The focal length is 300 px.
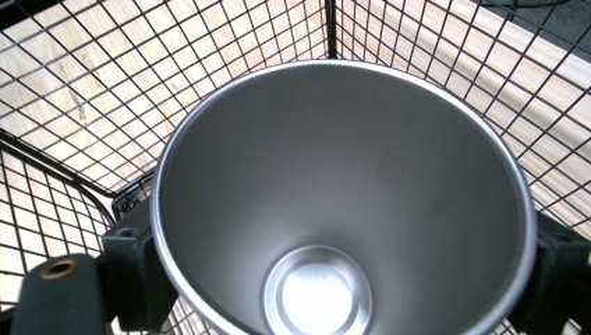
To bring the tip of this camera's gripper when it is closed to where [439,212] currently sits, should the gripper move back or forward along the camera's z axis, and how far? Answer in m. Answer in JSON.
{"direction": "back", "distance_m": 0.023}

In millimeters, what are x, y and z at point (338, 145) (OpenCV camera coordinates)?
(15, -8, 107)

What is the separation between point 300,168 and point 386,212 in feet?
0.117

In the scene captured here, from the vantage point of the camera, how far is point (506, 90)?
21.7 centimetres

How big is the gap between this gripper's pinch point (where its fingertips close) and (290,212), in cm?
2.2

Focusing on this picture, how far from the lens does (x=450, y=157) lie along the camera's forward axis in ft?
0.275

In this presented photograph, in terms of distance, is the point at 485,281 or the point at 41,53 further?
the point at 41,53

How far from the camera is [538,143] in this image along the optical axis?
0.196 meters

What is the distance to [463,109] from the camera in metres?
0.077

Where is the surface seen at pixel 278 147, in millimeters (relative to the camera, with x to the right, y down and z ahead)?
(-6, -7, 104)

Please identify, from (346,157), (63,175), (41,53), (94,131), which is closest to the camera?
(346,157)

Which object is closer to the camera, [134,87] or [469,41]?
[469,41]

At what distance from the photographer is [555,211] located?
17.6 centimetres

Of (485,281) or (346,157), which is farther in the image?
(346,157)

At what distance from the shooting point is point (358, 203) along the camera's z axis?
0.120 m

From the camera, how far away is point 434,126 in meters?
0.086

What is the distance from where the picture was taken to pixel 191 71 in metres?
0.278

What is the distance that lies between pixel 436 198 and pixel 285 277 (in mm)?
75

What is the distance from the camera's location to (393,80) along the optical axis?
0.087 m

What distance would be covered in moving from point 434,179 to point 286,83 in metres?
0.053

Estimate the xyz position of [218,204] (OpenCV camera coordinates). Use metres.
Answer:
(-0.023, 0.011, 0.092)

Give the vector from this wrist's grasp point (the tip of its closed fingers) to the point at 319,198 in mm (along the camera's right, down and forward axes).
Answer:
(1, 7, 13)

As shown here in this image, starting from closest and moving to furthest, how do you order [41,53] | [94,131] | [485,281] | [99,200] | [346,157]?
[485,281] < [346,157] < [99,200] < [94,131] < [41,53]

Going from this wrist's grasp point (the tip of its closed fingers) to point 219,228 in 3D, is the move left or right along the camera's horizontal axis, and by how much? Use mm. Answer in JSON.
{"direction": "left", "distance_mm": 32}

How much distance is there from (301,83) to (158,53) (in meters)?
0.261

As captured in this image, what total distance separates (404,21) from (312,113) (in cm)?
21.9
